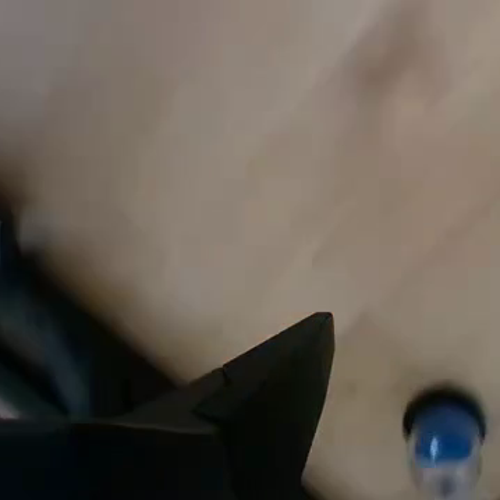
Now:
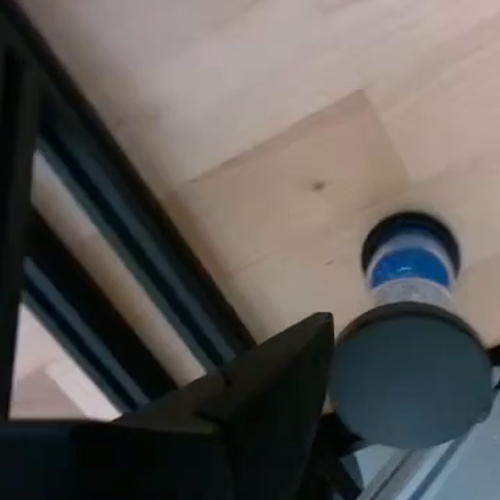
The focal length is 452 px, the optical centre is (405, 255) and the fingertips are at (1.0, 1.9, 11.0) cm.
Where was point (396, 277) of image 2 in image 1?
[431, 464]
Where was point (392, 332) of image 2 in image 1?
out of view
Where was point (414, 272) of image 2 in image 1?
[444, 453]
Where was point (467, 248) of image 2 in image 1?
[489, 403]
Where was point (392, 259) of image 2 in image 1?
[427, 445]
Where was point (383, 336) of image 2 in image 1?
out of view
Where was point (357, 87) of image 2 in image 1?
[360, 312]
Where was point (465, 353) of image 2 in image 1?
out of view
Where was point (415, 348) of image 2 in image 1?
out of view
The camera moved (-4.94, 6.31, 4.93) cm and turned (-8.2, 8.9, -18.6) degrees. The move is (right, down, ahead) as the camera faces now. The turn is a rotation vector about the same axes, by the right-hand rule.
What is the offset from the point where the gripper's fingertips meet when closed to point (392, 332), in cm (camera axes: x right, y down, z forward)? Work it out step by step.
Same point in image 1: out of view, so can't triangulate
Depth ≈ 12.1 cm
Right of the camera = (x − centre x) × depth ÷ focal length = (392 − 405) × 12.1 ÷ 452 = -0.3 cm
Down from the camera = (y − centre y) × depth ÷ focal length = (332 − 255) × 12.1 ÷ 452 = 2.1 cm
Offset = (right, down, depth) − fingertips = (-0.3, 2.1, 12.1) − (1.0, 1.9, 11.0) = (-1.3, 0.2, 1.1) cm
Between the fingers? maybe
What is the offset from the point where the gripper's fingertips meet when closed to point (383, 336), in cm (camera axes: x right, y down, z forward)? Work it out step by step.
Same point in image 1: out of view, so can't triangulate
Depth ≈ 12.1 cm
Right of the camera = (x − centre x) × depth ÷ focal length = (383 − 405) × 12.1 ÷ 452 = -0.6 cm
Down from the camera = (y − centre y) × depth ÷ focal length = (336 − 255) × 12.1 ÷ 452 = 2.2 cm
Offset = (right, down, depth) − fingertips = (-0.6, 2.2, 12.1) − (1.0, 1.9, 11.0) = (-1.6, 0.3, 1.1) cm
Between the fingers? maybe
